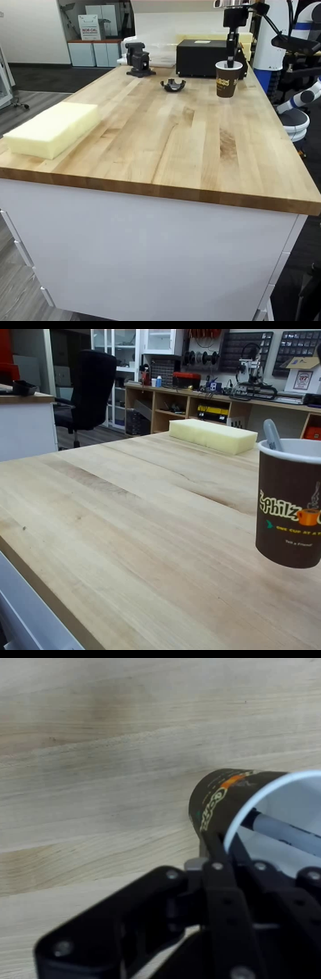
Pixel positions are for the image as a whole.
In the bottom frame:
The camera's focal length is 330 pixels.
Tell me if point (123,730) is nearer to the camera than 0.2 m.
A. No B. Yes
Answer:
A
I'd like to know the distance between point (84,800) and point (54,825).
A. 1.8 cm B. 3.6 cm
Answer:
B
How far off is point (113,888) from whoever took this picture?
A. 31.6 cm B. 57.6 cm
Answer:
A
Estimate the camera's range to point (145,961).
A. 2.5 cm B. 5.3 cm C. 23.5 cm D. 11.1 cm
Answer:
D
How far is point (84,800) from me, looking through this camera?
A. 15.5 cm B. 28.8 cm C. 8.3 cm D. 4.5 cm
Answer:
B
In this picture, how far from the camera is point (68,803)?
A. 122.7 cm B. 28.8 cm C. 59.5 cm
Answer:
B
